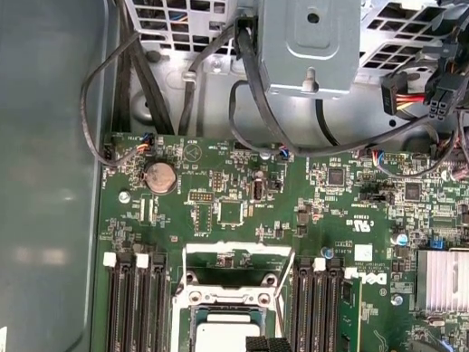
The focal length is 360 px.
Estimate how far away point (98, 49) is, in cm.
22.8
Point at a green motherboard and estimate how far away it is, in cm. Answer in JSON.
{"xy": [308, 249], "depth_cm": 25.2}
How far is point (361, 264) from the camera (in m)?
0.256
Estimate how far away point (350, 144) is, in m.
0.251
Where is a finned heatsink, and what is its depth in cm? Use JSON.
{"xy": [451, 276], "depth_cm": 24.9}
